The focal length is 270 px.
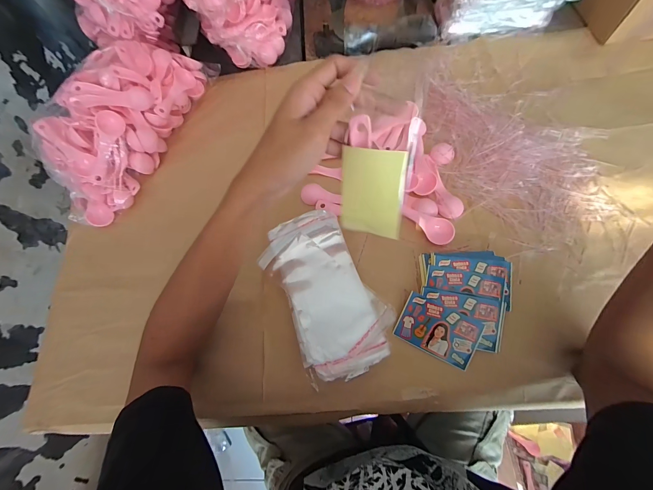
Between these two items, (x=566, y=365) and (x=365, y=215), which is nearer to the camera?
(x=365, y=215)

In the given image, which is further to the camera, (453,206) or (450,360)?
(453,206)

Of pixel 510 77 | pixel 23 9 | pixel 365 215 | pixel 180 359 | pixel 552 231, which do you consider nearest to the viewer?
pixel 365 215

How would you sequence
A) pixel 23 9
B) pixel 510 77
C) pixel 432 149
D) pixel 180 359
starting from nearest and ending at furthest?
pixel 180 359 < pixel 432 149 < pixel 510 77 < pixel 23 9

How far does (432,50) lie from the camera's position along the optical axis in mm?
514

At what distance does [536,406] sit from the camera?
31.5 centimetres

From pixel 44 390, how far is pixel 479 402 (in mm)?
569

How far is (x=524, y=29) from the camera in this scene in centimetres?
51.2

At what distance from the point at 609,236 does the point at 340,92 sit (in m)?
0.398

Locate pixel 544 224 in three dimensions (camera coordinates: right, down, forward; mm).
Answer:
(294, -28, 369)

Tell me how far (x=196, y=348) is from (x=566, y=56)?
758 mm

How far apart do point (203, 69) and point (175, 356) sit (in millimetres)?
502

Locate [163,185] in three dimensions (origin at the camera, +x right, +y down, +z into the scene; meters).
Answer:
(-0.279, -0.101, 0.468)

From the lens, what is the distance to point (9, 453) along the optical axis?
30.05 inches

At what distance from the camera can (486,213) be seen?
383 mm

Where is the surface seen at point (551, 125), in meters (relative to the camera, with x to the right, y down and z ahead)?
(0.347, -0.184, 0.423)

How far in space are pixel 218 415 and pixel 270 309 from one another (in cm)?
14.1

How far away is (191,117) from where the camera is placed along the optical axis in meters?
0.511

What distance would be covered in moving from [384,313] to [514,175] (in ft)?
0.890

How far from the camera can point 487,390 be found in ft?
1.072

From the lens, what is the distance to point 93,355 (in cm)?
40.2

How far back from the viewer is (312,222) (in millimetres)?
375

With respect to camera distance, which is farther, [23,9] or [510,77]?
[23,9]
